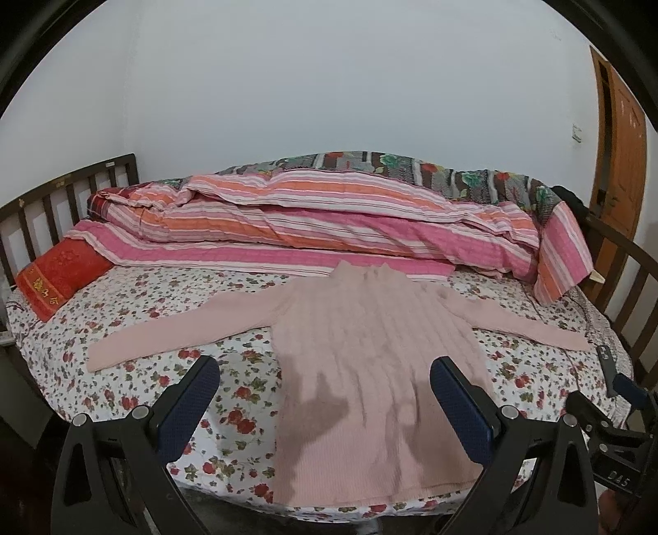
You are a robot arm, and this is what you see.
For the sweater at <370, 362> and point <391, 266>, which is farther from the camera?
point <391, 266>
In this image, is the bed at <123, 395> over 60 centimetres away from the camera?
no
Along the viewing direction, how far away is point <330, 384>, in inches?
13.3 inches
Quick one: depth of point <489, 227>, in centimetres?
59.3 centimetres
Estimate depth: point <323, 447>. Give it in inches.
10.5 inches
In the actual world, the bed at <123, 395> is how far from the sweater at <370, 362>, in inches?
16.0 inches
